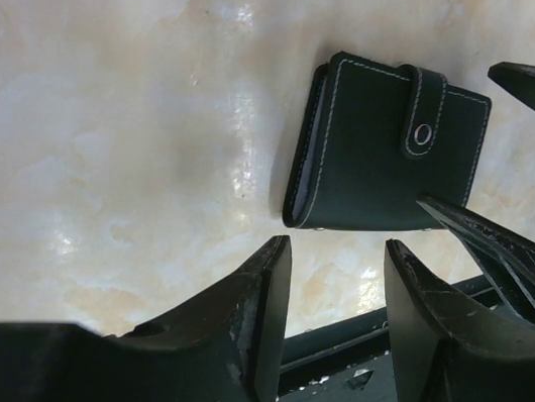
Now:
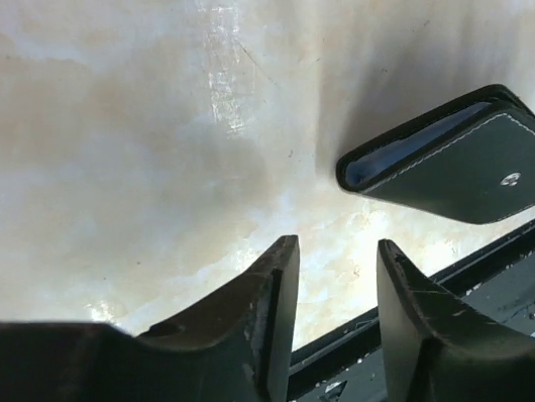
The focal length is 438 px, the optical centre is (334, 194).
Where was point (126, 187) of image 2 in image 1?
[251, 129]
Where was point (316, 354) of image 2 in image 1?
[351, 335]
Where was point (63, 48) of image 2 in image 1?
[239, 14]
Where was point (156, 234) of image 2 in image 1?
[261, 175]
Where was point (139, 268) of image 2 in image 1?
[243, 201]
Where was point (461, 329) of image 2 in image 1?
on the gripper
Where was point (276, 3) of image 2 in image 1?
[377, 13]
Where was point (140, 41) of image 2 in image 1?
[287, 20]
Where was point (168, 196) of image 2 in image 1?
[276, 144]
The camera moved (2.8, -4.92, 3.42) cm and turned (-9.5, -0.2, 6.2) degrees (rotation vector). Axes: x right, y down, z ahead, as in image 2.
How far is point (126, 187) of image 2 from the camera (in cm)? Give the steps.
Same point in image 1: (251, 129)
Lens distortion: small
With the camera's turn undone = (251, 129) rotated by (9.5, 0.2, -6.2) degrees = (239, 62)
Shift in y = 62 - 187 = -125 px
Pixels from centre = 62 - 194 = -132 px
Depth = (focal length * move down - pixels from centre * move ahead) / shift = (438 * (-4.92) - (-132) * 3.42) / (-125) = (-2154.96 - (-451.44)) / (-125) = -1703.52 / (-125) = 13.6 cm
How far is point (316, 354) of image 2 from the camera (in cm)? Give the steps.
Same point in image 1: (351, 335)
Lens distortion: small
With the camera's turn undone = (351, 335) rotated by (9.5, 0.2, -6.2) degrees = (363, 256)
Shift in y = 256 - 354 = -98 px
Pixels from centre = 256 - 194 = 62 px
Depth = (focal length * move down - pixels from centre * move ahead) / shift = (438 * (-4.92) - 62 * 3.42) / (-98) = (-2154.96 - 212.04) / (-98) = -2367 / (-98) = 24.2 cm
